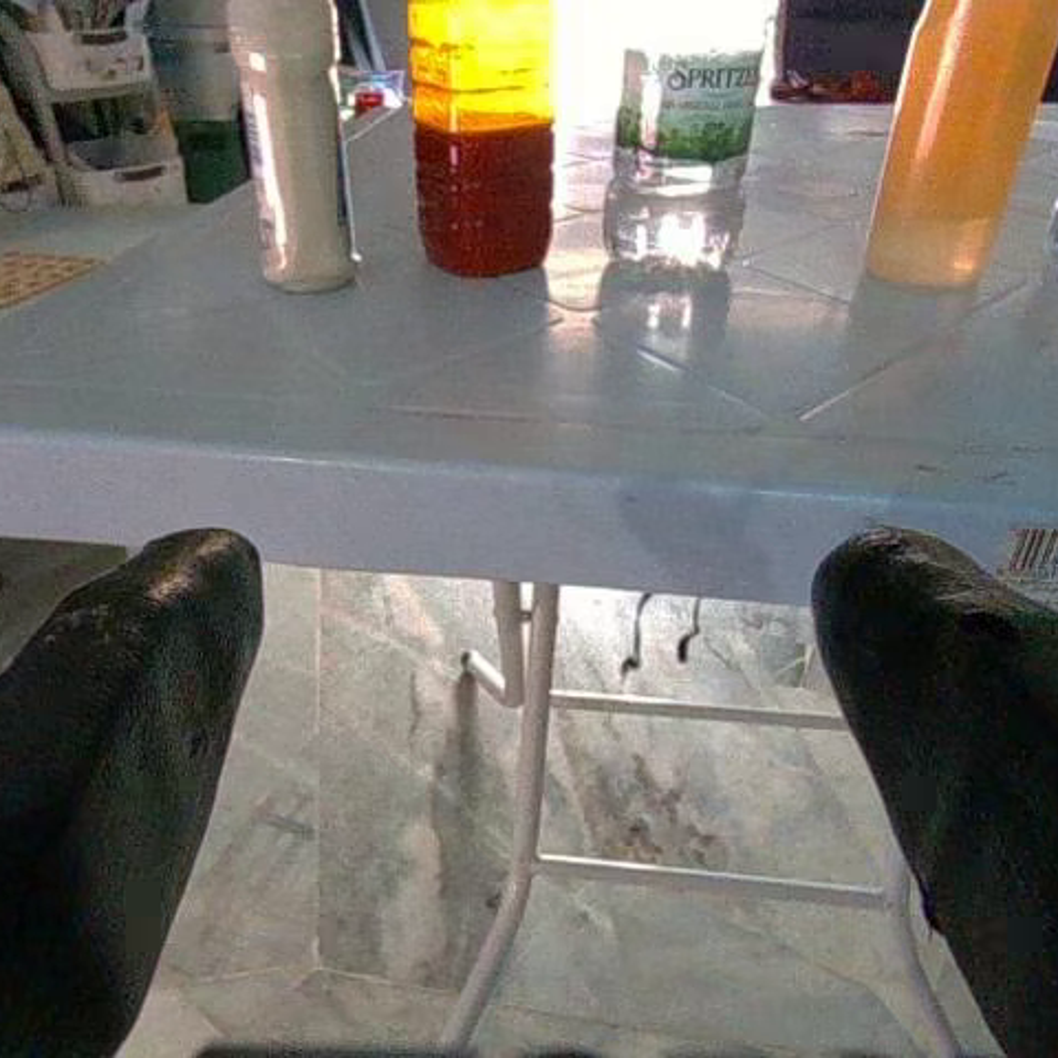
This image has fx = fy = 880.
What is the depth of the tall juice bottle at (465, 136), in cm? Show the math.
Actual size: about 5.9 cm
Opposite edges: (415, 138), (552, 135)
Size in pixels = sqrt((552 - 415)^2 + (138 - 135)^2) = 137 px
Distance from the camera = focal length * actual size / size in pixels = 880 * 5.9 / 137 = 37.9 cm
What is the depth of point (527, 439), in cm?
27.3
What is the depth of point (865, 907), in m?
0.760
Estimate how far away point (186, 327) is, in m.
0.358
